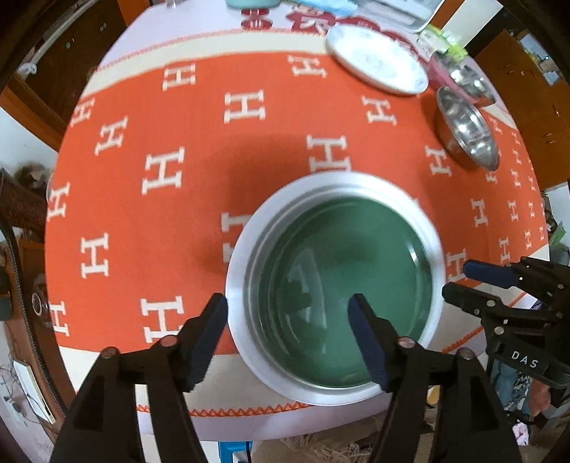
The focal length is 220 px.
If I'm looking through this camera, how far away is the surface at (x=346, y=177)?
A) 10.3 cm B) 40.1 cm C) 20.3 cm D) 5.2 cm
C)
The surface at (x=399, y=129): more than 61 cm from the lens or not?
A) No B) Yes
A)
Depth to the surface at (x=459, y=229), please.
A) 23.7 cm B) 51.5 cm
A)
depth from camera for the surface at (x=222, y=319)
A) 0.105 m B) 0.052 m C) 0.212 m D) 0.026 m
A)
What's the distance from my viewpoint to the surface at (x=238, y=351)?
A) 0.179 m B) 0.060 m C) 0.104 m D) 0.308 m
A)
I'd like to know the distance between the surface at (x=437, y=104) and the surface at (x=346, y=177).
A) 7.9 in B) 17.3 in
A)
